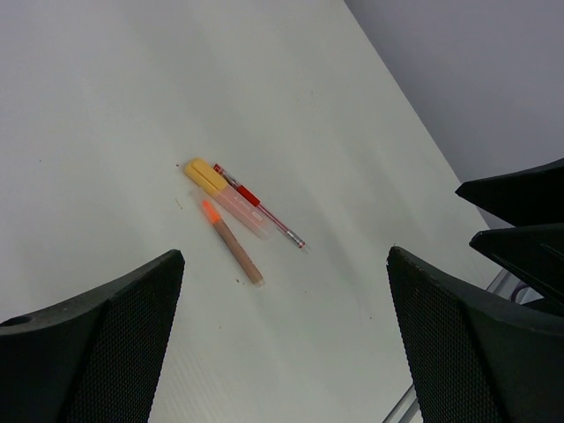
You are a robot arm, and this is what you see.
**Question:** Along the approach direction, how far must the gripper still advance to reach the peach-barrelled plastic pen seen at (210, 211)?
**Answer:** roughly 150 millimeters

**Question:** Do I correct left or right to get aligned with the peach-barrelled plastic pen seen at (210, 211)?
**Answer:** left

